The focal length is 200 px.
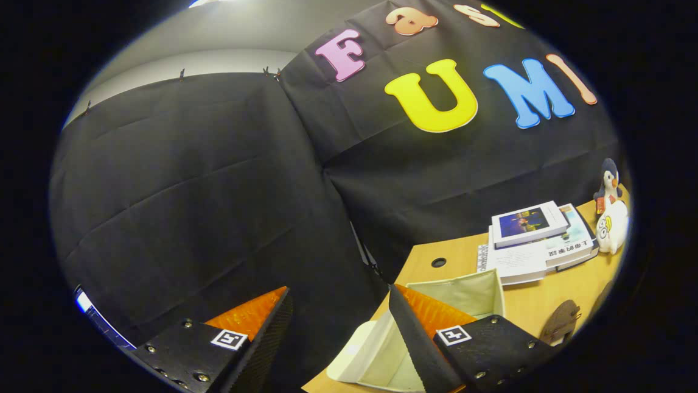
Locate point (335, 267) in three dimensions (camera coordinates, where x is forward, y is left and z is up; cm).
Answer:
(84.7, 5.9, -36.8)

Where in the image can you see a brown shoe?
[560, 320]

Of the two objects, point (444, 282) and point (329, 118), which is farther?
point (329, 118)

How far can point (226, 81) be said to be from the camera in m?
0.660

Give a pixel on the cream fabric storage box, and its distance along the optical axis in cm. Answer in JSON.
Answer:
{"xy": [474, 295], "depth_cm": 26.8}

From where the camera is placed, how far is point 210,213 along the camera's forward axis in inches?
21.00

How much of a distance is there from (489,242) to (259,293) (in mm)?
769

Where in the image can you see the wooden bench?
(529,301)

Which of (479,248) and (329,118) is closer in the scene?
(479,248)

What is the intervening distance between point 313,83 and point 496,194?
1020 millimetres

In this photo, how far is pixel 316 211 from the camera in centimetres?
86.6

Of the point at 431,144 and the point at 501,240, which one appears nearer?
the point at 501,240

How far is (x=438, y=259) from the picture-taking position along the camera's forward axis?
0.631 m

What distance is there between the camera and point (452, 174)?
694 millimetres

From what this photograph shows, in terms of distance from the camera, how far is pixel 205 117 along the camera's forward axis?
1.889 feet

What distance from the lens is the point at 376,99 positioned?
0.752 meters

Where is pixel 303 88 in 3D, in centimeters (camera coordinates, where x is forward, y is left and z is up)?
(90.8, 23.1, 67.4)

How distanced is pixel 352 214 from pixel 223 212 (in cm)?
62.1

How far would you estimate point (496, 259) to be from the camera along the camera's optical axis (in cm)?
37.4

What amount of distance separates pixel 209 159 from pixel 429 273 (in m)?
0.877
